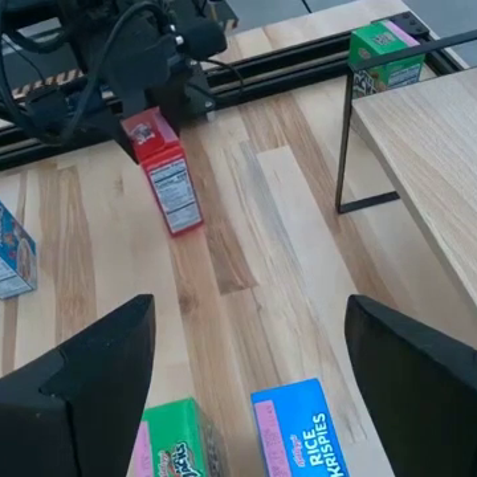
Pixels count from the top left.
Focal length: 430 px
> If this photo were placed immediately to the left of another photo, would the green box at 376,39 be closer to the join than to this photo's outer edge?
yes
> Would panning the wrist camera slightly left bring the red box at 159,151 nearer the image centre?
yes
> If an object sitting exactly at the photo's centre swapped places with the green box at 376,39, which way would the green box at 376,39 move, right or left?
left
